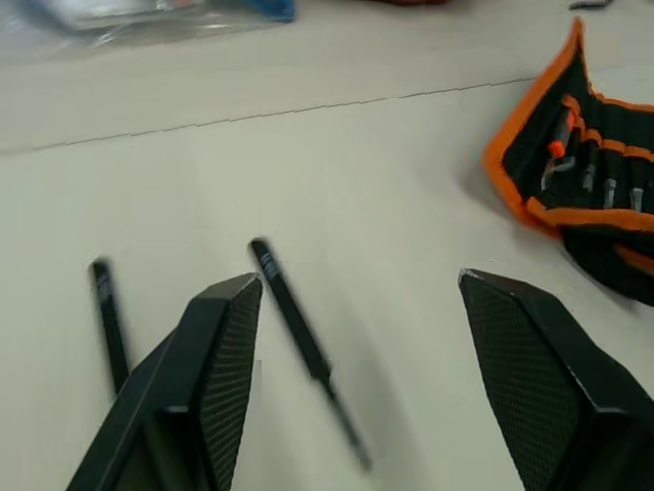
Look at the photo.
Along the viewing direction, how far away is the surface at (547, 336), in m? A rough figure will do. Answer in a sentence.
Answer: It's about 0.06 meters away.
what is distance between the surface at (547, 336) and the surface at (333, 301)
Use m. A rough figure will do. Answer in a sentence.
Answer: I'd say 0.12 meters.
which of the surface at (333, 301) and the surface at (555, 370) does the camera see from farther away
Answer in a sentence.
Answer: That would be the surface at (333, 301).
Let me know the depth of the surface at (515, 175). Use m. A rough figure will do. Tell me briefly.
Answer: Roughly 0.21 meters from the viewpoint.
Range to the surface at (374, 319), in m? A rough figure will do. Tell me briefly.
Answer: Estimated at 0.17 meters.
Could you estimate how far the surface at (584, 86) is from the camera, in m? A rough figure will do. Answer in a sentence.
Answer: I'd say 0.26 meters.
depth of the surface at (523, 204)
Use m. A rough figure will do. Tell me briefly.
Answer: Somewhere near 0.21 meters.
